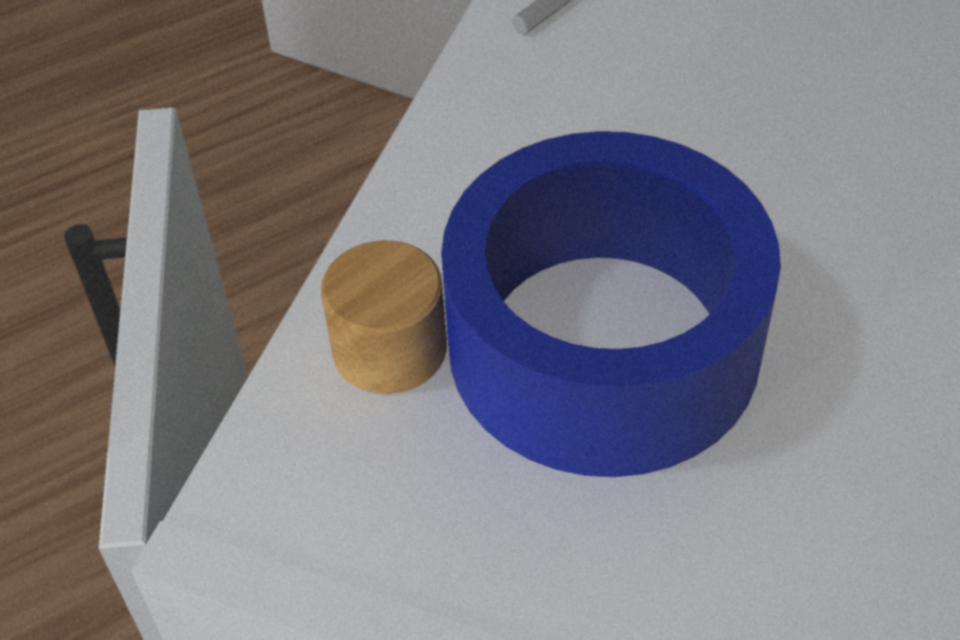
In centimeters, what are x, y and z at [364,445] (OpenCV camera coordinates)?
(-3.6, 4.0, 44.1)

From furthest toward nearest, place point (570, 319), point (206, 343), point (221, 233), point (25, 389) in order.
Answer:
point (221, 233) > point (25, 389) > point (206, 343) > point (570, 319)

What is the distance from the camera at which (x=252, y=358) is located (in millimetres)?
713

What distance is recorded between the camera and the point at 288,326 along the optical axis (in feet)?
1.549

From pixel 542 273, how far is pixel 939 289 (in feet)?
0.440

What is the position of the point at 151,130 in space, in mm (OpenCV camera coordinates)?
(-125, -72, 533)

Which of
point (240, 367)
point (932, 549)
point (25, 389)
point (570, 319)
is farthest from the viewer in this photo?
point (25, 389)

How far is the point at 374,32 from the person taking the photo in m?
0.799

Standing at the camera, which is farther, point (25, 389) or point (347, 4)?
point (347, 4)

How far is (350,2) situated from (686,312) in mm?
392

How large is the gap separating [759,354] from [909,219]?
105 millimetres

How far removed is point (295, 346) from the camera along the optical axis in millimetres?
467

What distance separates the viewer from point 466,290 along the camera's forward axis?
1.369 ft

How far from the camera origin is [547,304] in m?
0.475

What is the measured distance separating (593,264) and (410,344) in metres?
0.083

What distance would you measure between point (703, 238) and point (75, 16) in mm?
569

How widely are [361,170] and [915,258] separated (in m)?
0.385

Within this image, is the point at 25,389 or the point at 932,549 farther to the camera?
the point at 25,389

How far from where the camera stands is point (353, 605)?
16.00 inches

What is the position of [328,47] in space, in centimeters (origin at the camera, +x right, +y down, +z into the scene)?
(-9.0, -16.1, 82.8)

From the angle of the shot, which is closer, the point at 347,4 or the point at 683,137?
the point at 683,137

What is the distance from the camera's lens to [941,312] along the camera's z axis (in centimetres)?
46.7

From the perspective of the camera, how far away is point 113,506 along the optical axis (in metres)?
0.430
